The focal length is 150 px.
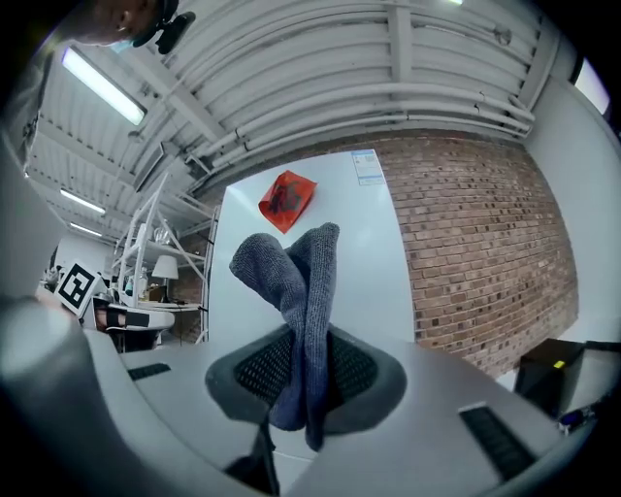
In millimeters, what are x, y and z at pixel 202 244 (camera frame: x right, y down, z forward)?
(-1158, -87, 1393)

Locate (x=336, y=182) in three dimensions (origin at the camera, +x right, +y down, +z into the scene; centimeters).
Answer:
(6.9, -17.8, 35.0)

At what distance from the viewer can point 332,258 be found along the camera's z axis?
0.340 ft

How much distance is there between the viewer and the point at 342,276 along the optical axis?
0.953 ft

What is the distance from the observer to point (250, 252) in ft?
0.337

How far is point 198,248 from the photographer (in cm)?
140.1

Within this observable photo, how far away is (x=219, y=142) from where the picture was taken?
1.084m

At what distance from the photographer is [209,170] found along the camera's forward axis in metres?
1.396

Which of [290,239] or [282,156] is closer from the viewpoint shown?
[290,239]

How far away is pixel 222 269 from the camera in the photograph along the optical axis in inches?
15.12

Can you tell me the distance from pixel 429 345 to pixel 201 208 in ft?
6.568

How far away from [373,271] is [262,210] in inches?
11.62

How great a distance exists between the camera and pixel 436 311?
654mm

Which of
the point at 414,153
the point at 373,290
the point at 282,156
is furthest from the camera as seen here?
the point at 282,156

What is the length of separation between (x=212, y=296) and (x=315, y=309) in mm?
415

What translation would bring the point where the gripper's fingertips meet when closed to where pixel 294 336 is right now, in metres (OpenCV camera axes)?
(-0.003, 0.002, -0.017)

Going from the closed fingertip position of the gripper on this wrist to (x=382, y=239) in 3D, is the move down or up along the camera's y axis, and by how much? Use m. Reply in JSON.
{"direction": "up", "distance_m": 0.080}

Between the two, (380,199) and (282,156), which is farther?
(282,156)

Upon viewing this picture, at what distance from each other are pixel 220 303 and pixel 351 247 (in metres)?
0.370

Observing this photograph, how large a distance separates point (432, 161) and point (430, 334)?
4.093 feet

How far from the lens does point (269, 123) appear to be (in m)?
1.069

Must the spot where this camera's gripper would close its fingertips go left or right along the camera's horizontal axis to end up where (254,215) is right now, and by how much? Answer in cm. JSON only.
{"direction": "left", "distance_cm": 14.6}

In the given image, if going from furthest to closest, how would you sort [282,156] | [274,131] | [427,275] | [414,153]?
[282,156] → [274,131] → [414,153] → [427,275]

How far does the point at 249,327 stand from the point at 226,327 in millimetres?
81

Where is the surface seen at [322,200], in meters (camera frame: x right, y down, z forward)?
(0.033, -0.126, 0.345)

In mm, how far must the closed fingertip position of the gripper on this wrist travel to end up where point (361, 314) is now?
201

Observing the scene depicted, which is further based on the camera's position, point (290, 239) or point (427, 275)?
point (427, 275)
